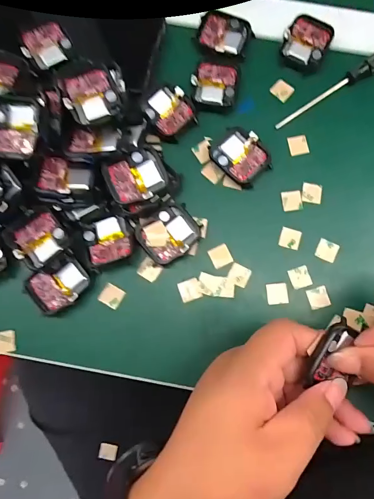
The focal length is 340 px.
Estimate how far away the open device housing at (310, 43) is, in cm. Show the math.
Edges: (317, 19), (292, 68)
Real size ≈ 4.7 cm
Apparent size = sqrt((317 - 292)^2 + (68 - 19)^2) = 55 px
Depth = focal length * real size / apparent size = 340 * 4.7 / 55 = 29.1 cm
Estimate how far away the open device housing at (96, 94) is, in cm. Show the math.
Edges: (58, 88), (125, 89)
Real size ≈ 5.1 cm
Apparent size = sqrt((125 - 58)^2 + (89 - 88)^2) = 67 px
Depth = focal length * real size / apparent size = 340 * 5.1 / 67 = 25.9 cm
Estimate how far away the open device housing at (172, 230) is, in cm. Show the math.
Edges: (142, 248), (194, 219)
Real size ≈ 4.6 cm
Apparent size = sqrt((194 - 142)^2 + (248 - 219)^2) = 60 px
Depth = focal length * real size / apparent size = 340 * 4.6 / 60 = 26.1 cm
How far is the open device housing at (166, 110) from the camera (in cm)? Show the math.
Edges: (154, 91), (185, 131)
Real size ≈ 4.1 cm
Apparent size = sqrt((185 - 154)^2 + (131 - 91)^2) = 51 px
Depth = focal length * real size / apparent size = 340 * 4.1 / 51 = 27.3 cm
